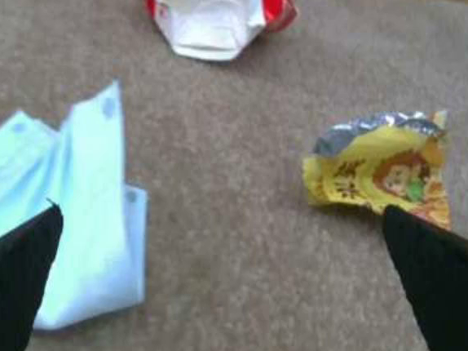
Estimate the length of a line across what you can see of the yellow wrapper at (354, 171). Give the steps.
Physical size ≈ 9.3 cm
Endpoints: (302, 173), (443, 169)
Size in pixels = √((443 − 302)² + (173 − 169)²) = 141 px
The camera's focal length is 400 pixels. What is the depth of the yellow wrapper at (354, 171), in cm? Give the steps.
Depth = focal length × physical size ÷ size in pixels = 400 × 9.3 ÷ 141 = 26.4 cm
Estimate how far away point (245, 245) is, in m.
0.267
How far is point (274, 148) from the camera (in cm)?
33.4
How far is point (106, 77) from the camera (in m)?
0.348
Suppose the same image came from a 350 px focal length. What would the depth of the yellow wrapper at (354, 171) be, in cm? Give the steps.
Depth = focal length × physical size ÷ size in pixels = 350 × 9.3 ÷ 141 = 23.1 cm
